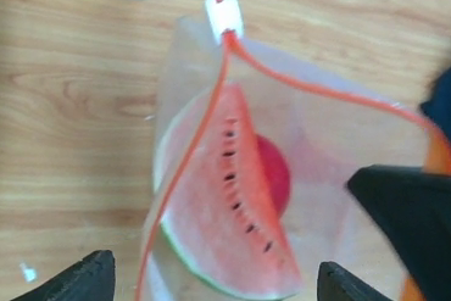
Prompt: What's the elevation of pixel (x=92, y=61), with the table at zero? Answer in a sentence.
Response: Its height is 0.000m.

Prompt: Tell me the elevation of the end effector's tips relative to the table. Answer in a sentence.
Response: The drop is 0.233m.

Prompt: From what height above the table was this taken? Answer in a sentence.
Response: It's 0.370m up.

